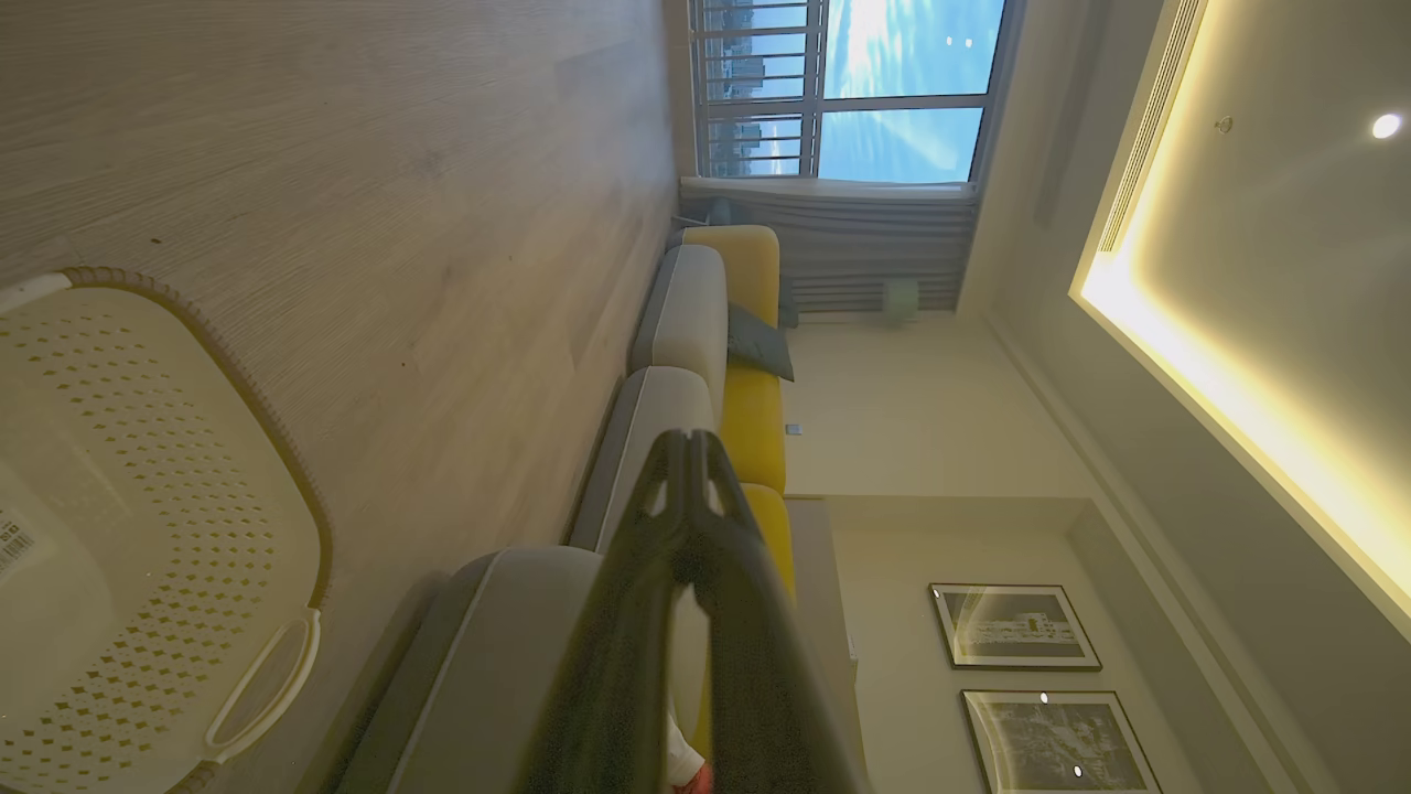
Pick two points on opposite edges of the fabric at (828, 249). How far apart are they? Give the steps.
True size ≈ 92.6 cm
Edges: (828, 310), (830, 181)
Size in the image = √((830 − 828)² + (310 − 181)²) = 129 px
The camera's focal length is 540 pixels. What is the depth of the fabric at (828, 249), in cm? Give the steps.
Distance from the camera = focal length × true size ÷ size in the image = 540 × 92.6 ÷ 129 = 387.6 cm
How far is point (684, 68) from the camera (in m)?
3.459
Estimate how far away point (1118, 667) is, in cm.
227.4
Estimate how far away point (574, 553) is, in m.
0.829
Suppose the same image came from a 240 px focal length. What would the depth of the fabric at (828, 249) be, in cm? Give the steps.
Distance from the camera = focal length × true size ÷ size in the image = 240 × 92.6 ÷ 129 = 172.3 cm
